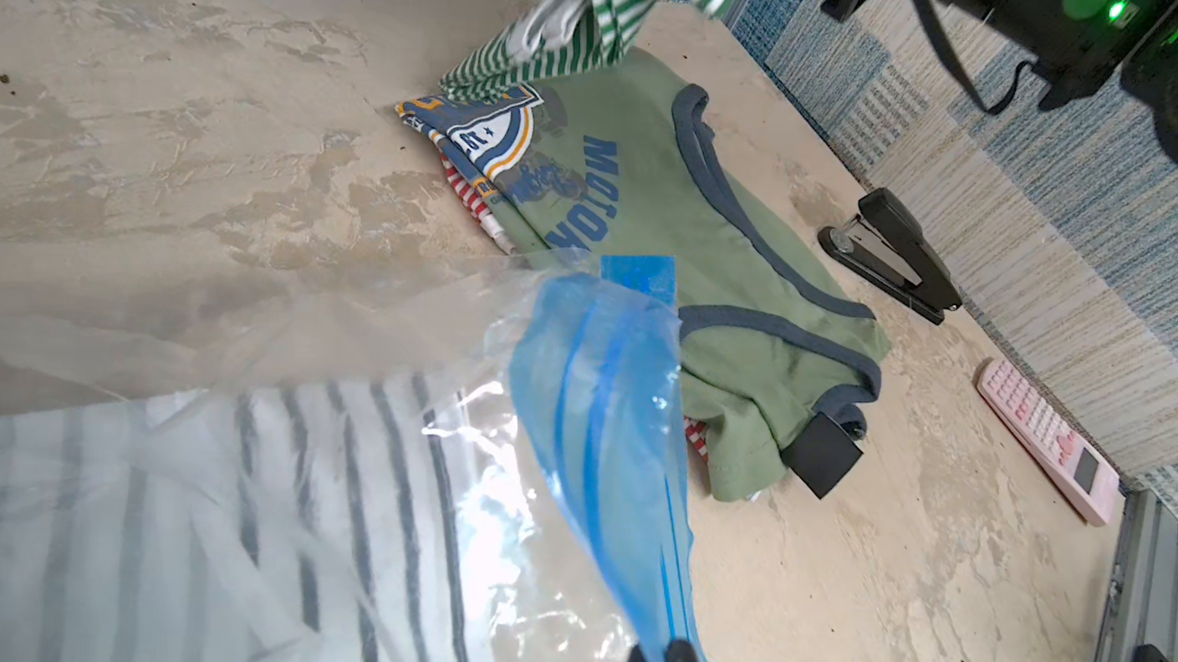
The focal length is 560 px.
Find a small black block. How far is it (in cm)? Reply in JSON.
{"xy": [821, 454], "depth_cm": 33.8}
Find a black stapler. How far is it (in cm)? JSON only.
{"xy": [892, 255], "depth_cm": 52.4}
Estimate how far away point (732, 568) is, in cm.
31.4
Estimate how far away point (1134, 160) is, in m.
0.520
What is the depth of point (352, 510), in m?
0.221
